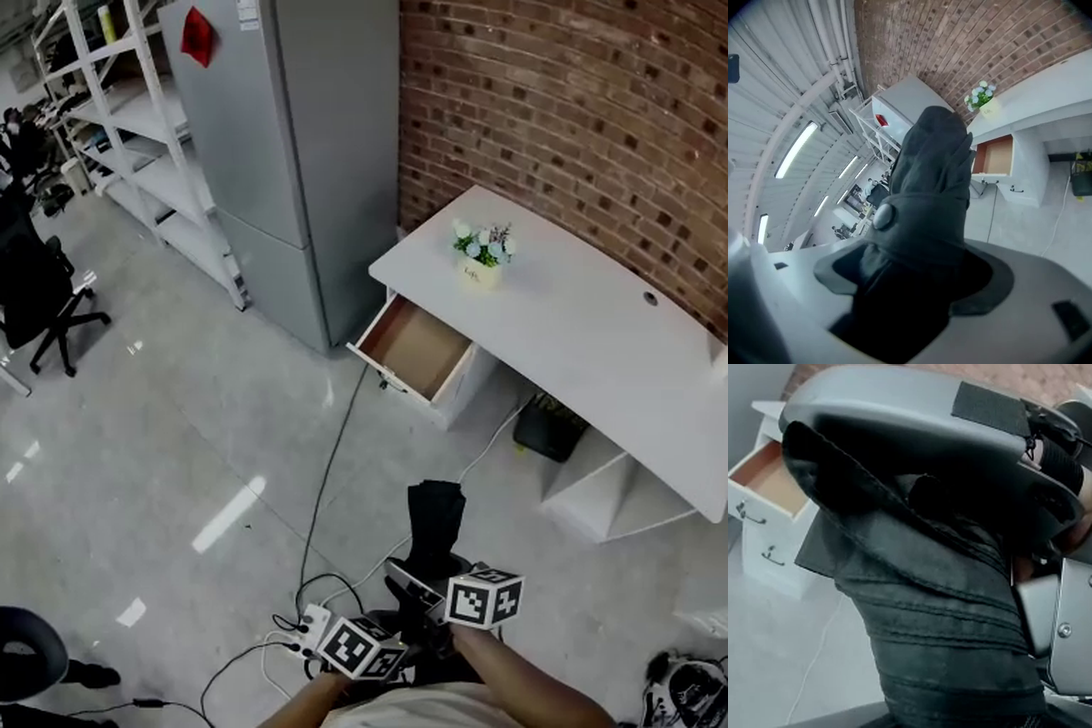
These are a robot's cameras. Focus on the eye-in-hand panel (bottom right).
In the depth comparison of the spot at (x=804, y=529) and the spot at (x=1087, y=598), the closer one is the spot at (x=1087, y=598).
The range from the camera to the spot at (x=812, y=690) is 664 mm.
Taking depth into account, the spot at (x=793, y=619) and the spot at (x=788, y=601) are 108 mm apart.
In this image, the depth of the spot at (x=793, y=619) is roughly 885 mm.
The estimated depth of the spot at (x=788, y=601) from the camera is 949 mm.
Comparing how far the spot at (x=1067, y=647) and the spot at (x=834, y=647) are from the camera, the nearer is the spot at (x=1067, y=647).
